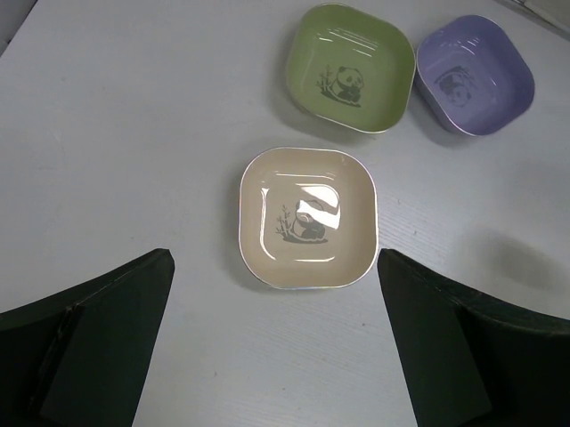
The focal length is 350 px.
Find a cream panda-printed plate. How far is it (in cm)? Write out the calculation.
Pixel: (307, 200)
Edges: (308, 149), (308, 287)
Size in the image = 287 - 149 = 138 px
Actual size: about 15.0 cm
Distance = focal length * actual size / size in the image = 350 * 15.0 / 138 = 38.0 cm
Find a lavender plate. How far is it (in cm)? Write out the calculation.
Pixel: (476, 80)
Edges: (441, 29), (504, 125)
Size in the image = sqrt((504 - 441)^2 + (125 - 29)^2) = 115 px
Actual size: about 14.1 cm
Distance = focal length * actual size / size in the image = 350 * 14.1 / 115 = 42.9 cm
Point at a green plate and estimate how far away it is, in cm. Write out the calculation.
Pixel: (351, 66)
Edges: (292, 46), (410, 89)
Size in the image = sqrt((410 - 292)^2 + (89 - 46)^2) = 126 px
Actual size: about 14.3 cm
Distance = focal length * actual size / size in the image = 350 * 14.3 / 126 = 39.7 cm
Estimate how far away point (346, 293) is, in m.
0.379
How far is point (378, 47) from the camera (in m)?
0.421
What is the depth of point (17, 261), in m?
0.326
